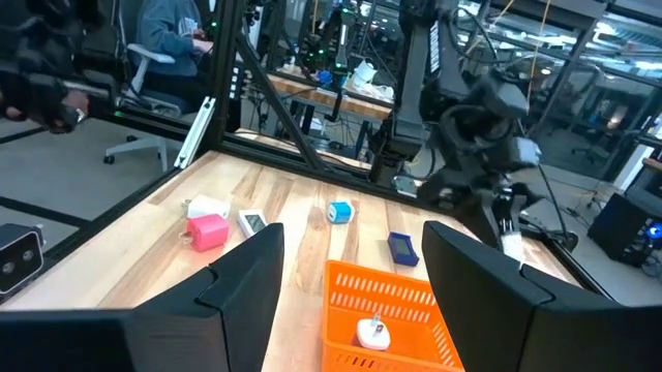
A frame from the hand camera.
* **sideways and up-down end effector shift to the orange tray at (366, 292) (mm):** 31 right, 195 down
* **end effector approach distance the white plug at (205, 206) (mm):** 325
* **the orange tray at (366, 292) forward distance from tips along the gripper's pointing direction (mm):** 217
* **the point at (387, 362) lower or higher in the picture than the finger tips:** lower
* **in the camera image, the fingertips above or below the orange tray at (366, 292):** above
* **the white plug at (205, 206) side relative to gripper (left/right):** left
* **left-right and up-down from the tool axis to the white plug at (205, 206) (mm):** 181 left, 137 down
